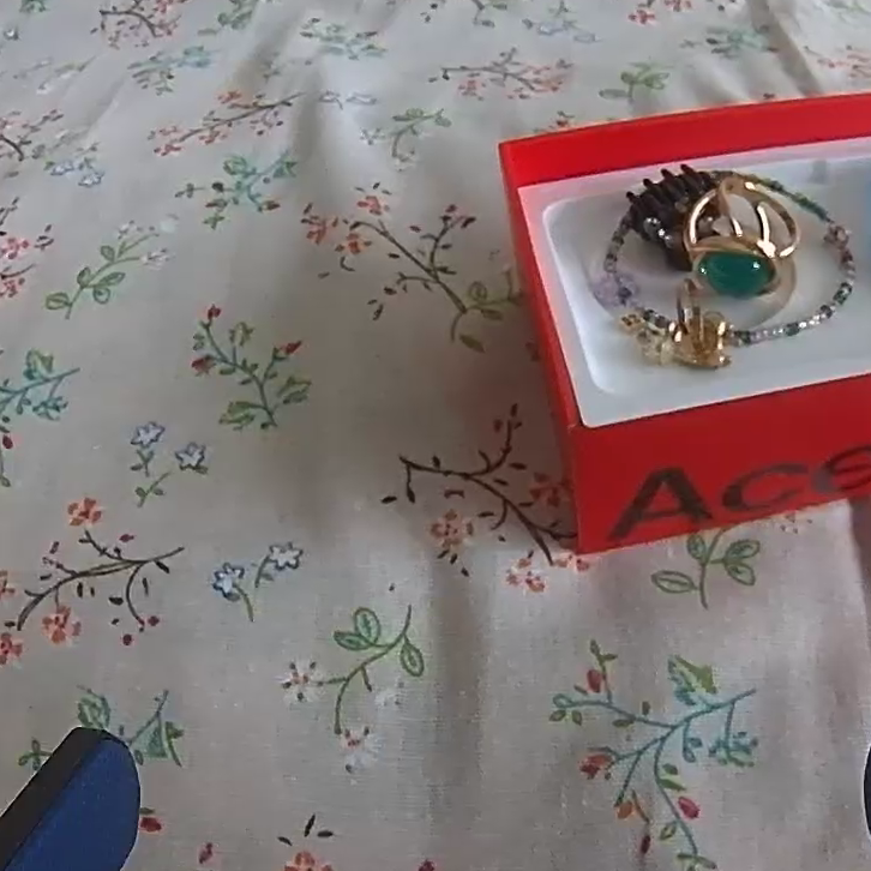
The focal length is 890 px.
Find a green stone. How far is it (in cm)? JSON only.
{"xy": [727, 271], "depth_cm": 19.5}
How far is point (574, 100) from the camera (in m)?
0.32
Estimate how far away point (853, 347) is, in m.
0.19
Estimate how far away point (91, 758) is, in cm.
9.6
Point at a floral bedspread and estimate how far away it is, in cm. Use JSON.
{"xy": [107, 374], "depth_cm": 25.3}
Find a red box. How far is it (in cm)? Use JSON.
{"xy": [654, 476], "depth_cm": 19.0}
